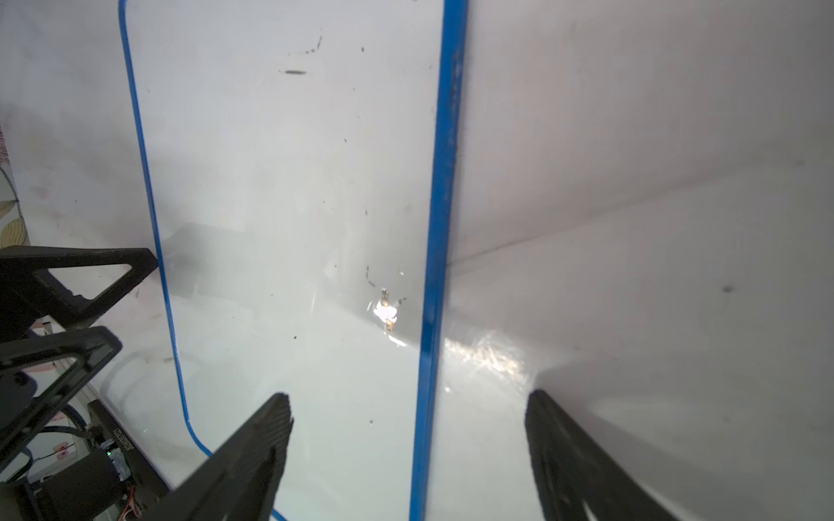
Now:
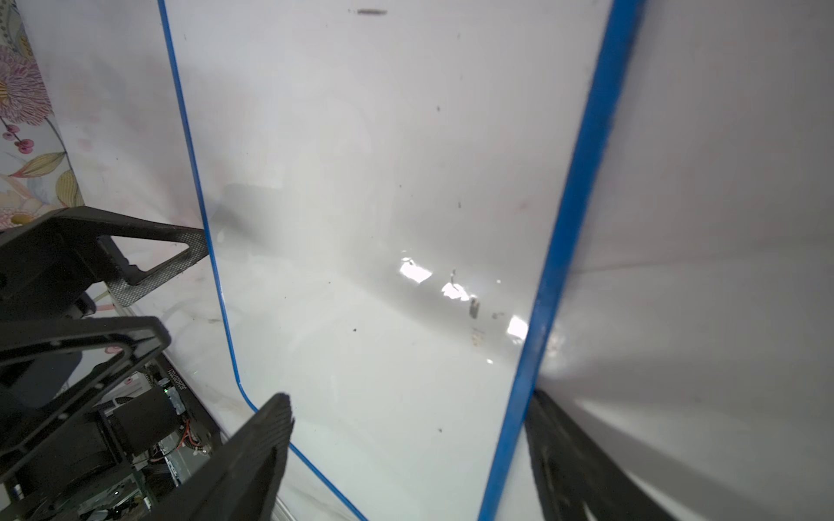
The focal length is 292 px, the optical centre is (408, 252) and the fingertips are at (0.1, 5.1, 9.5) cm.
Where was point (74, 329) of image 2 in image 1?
[24, 347]
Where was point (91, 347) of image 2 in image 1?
[42, 362]
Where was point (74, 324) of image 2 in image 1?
[23, 343]
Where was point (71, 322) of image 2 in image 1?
[21, 342]
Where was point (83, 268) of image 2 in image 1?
[24, 306]
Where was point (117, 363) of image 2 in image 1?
[68, 376]
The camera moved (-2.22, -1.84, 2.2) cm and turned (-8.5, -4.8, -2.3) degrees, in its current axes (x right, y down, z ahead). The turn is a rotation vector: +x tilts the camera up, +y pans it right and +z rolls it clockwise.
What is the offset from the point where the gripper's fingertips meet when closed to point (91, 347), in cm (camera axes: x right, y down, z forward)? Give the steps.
Same point in image 1: (42, 362)
Lens distortion: small
Without the rotation = (42, 362) rotated by (8.5, 4.8, 2.3) degrees = (108, 295)
Parallax in y = 295 − 347 = -52 px
Pixels from centre = 295 − 252 = 43 px
Depth = (focal length × move down − pixels from centre × move ahead) ÷ parallax = (292 × (-1.84) − 43 × 2.2) ÷ (-52) = (-537.28 − 94.6) ÷ (-52) = -631.88 ÷ (-52) = 12.2 cm
Right of the camera ≈ -13.3 cm
Down from the camera ≈ 3.7 cm
Offset = (right, down, depth) − fingertips = (-13.3, 3.7, 12.2) − (0.1, 5.1, 9.5) = (-13.4, -1.4, 2.7) cm
Between the fingers? no
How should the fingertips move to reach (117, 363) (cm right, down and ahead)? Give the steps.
Same point in image 1: (68, 376)
Lens distortion: small
Without the rotation = (68, 376) rotated by (8.5, 4.8, 2.3) degrees = (130, 308)
Parallax in y = 308 − 363 = -55 px
Pixels from centre = 308 − 252 = 56 px
Depth = (focal length × move down − pixels from centre × move ahead) ÷ parallax = (292 × (-1.84) − 56 × 2.2) ÷ (-55) = (-537.28 − 123.2) ÷ (-55) = -660.48 ÷ (-55) = 12.0 cm
Right of the camera ≈ -12.0 cm
Down from the camera ≈ 4.3 cm
Offset = (right, down, depth) − fingertips = (-12.0, 4.3, 12.0) − (0.1, 5.1, 9.5) = (-12.1, -0.8, 2.5) cm
Between the fingers? no
